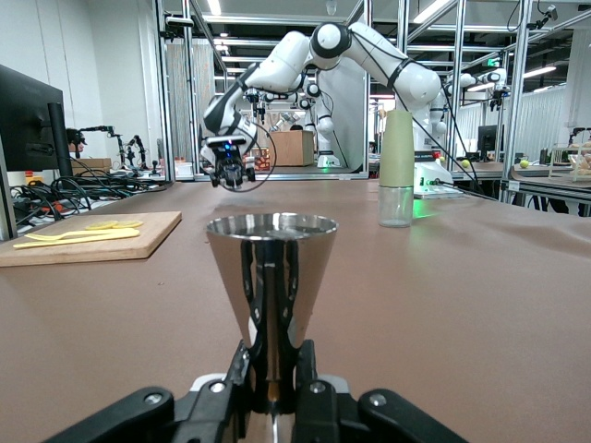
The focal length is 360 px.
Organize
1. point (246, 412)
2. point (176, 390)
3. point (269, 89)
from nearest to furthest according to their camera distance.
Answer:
point (246, 412)
point (176, 390)
point (269, 89)

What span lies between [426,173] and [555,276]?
73.1 centimetres

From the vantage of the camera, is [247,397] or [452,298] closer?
[247,397]

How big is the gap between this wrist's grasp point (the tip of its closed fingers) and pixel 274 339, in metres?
0.049

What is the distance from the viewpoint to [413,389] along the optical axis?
238 mm

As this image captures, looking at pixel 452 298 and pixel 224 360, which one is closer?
pixel 224 360

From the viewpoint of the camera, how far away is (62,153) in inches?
49.75

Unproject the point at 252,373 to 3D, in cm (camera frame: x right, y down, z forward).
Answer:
(-1.7, 5.5, 13.3)

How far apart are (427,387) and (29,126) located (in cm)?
142.2

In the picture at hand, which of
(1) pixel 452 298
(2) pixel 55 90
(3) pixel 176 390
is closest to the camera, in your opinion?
(3) pixel 176 390

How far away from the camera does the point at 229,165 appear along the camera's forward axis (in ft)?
3.135

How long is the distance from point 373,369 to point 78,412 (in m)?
0.195

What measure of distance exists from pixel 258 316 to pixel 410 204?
2.179ft

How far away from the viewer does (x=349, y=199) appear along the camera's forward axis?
1141 mm

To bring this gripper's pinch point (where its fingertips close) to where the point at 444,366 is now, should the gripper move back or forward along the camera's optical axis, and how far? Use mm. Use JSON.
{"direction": "forward", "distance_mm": 97}

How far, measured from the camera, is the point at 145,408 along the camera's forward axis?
0.105 m

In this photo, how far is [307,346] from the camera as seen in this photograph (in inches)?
5.95

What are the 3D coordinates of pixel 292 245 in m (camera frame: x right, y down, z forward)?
(-0.002, 0.006, 0.110)

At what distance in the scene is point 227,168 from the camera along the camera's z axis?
95.7cm

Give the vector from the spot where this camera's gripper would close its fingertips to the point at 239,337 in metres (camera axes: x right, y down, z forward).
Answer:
(-0.040, 0.034, 0.143)

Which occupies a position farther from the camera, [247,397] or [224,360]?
[224,360]

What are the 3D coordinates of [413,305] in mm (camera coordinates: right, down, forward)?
(117, 82, 364)

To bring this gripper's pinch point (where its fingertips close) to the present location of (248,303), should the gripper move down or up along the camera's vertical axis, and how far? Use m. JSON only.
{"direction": "up", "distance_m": 0.037}

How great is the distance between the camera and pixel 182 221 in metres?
0.822

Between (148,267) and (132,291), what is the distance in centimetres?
9.1

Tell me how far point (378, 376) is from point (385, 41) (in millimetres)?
958

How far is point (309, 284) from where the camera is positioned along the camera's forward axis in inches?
4.71
